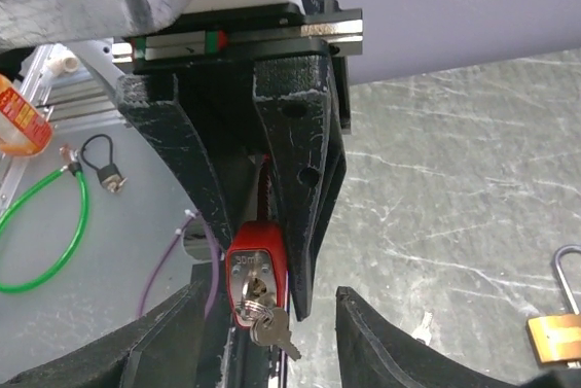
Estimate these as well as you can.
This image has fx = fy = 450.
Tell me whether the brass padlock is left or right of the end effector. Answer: Right, no doubt.
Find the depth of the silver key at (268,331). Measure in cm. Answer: The silver key at (268,331) sits about 15.8 cm away.
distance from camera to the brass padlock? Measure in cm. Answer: About 43.1 cm from the camera.
